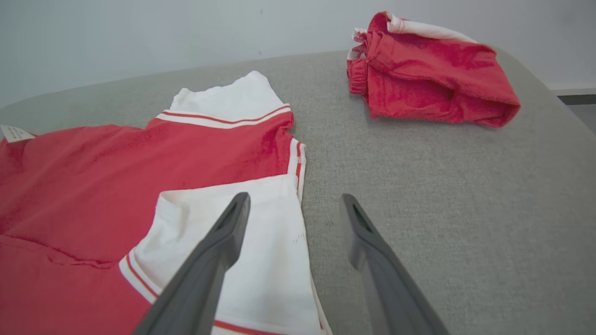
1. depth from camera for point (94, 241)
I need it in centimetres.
19.7
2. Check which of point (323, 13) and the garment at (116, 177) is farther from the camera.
point (323, 13)
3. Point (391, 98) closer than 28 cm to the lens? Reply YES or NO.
YES
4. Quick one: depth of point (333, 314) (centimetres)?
15.1
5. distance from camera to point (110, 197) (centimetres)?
21.8
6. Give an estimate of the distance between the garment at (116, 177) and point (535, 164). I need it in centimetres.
40.1
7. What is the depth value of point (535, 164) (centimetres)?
19.7
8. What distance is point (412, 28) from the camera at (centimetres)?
24.5
